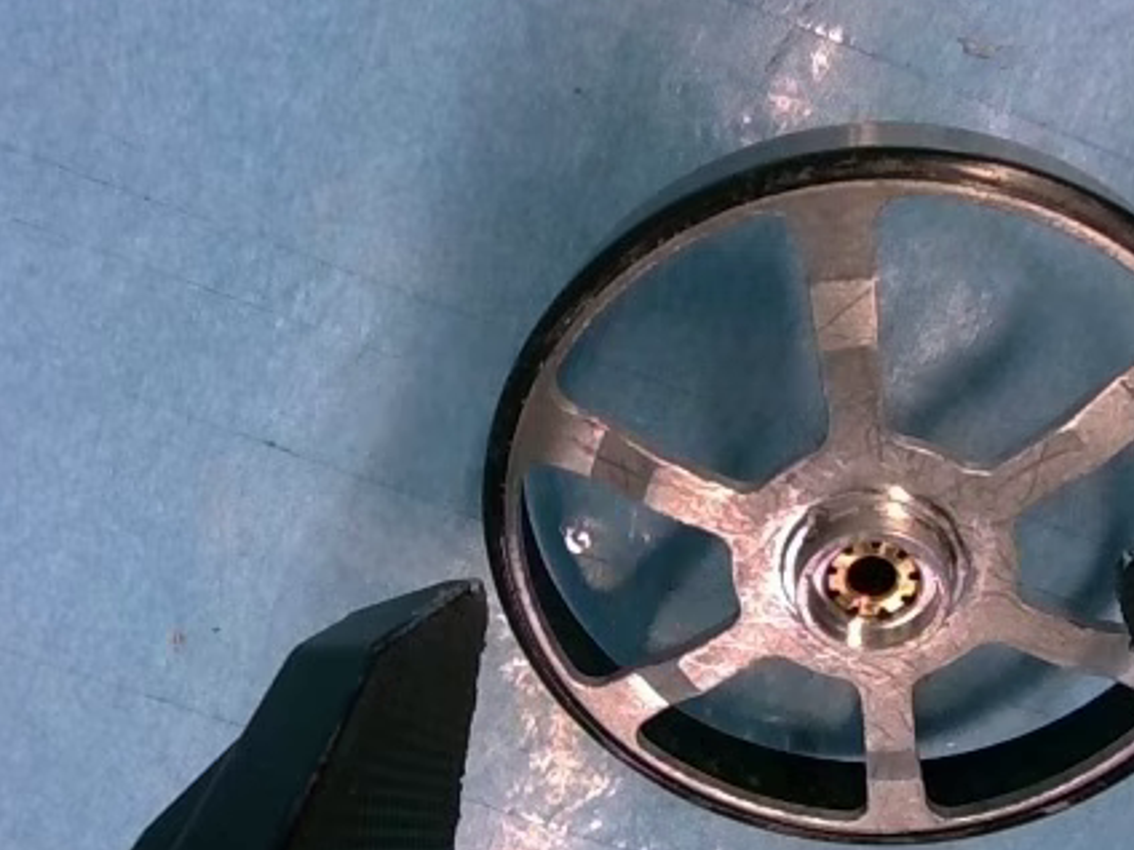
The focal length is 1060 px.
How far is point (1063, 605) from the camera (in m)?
0.14
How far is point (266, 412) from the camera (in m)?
0.13
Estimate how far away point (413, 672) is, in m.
0.09
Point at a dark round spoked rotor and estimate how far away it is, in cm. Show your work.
Position in the image: (875, 565)
Opposite edges: (673, 790), (1089, 184)
Apparent size = √((1089 − 673)² + (790 − 184)²) = 735 px
True size ≈ 8.2 cm
Distance from the camera = focal length × true size ÷ apparent size = 1060 × 8.2 ÷ 735 = 11.8 cm
